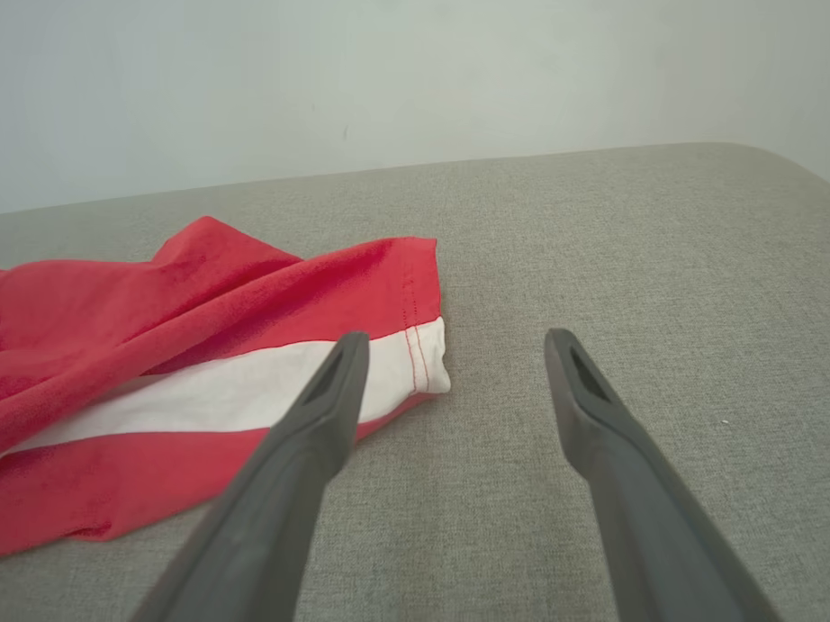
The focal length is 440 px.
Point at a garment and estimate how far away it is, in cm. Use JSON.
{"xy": [101, 377], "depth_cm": 17.8}
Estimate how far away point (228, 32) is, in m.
0.511
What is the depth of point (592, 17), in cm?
51.4
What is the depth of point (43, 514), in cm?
17.5
